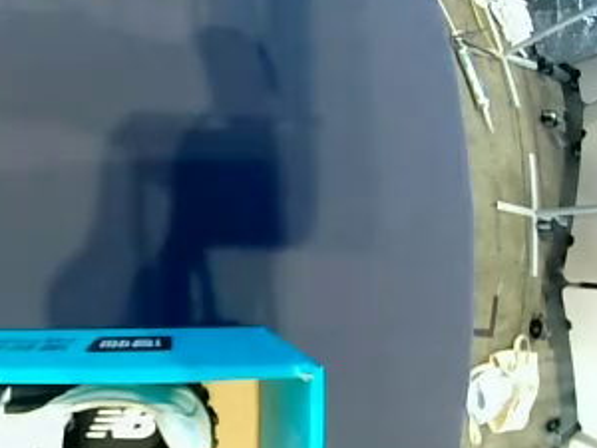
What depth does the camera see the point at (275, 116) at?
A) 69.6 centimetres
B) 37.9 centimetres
B) 37.9 centimetres
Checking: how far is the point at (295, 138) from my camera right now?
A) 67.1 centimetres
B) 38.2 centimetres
B) 38.2 centimetres
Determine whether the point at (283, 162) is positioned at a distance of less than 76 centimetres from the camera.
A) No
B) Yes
B) Yes
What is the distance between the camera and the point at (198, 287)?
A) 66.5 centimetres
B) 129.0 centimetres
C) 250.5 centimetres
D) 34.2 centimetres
D) 34.2 centimetres
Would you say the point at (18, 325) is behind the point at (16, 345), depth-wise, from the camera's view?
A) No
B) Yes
B) Yes
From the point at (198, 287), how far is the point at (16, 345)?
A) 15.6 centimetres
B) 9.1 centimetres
A) 15.6 centimetres
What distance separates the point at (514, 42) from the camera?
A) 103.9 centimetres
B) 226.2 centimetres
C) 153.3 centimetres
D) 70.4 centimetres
C) 153.3 centimetres
